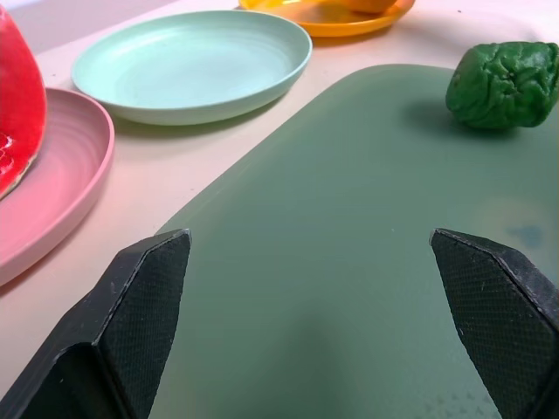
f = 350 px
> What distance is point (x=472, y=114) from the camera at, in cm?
around 21.1 cm
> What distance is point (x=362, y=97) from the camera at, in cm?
around 26.6 cm
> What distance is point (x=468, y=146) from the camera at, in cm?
around 21.8 cm
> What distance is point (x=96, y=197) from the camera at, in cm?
around 19.0 cm
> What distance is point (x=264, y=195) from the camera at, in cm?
around 19.9 cm
